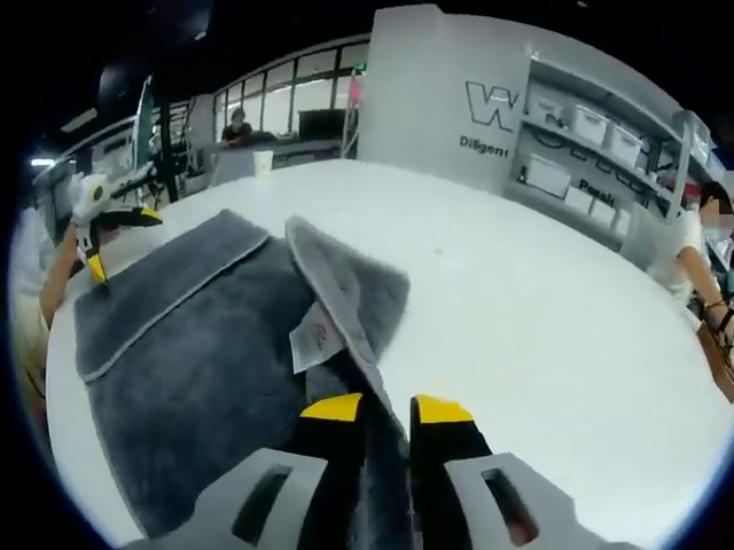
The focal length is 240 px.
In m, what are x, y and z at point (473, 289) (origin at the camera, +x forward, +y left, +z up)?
(0.271, -0.110, -0.005)

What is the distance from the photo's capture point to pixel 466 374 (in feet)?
0.576

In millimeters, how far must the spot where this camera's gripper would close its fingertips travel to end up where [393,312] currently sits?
92

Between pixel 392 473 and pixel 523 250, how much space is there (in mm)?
419

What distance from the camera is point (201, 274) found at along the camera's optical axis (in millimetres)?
227

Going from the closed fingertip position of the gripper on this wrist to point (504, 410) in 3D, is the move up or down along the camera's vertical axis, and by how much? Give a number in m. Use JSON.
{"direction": "down", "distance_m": 0.039}

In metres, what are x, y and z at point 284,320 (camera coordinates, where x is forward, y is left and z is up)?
(0.199, 0.082, -0.030)

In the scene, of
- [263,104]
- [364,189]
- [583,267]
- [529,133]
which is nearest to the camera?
[583,267]

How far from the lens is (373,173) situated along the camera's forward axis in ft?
2.477

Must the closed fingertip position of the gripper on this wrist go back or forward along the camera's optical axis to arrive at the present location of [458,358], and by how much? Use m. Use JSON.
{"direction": "forward", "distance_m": 0.061}

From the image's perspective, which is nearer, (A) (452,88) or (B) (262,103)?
(A) (452,88)

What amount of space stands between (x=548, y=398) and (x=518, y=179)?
2178 millimetres

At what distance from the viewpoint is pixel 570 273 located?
34.6 cm

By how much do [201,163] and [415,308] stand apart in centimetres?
447.0

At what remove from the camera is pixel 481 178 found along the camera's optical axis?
213.9 centimetres

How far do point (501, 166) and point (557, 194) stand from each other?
2.195ft

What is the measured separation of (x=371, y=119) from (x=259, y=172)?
7.058ft

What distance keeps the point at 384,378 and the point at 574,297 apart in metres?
0.318

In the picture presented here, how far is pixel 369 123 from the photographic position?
2236mm

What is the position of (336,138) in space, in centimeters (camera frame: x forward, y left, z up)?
(245.7, 50.6, 174.7)

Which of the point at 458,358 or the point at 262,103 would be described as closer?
the point at 458,358

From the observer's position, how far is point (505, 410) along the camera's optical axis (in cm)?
14.7

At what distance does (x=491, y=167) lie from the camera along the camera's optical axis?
2.025 meters

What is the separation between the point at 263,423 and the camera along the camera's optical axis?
0.408 feet

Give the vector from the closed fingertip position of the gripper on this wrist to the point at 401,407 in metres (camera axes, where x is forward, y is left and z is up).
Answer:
(0.022, -0.004, -0.027)

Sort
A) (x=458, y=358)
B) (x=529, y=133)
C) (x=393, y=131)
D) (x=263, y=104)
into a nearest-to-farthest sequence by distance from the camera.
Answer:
(x=458, y=358)
(x=529, y=133)
(x=393, y=131)
(x=263, y=104)

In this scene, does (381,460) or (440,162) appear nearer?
(381,460)
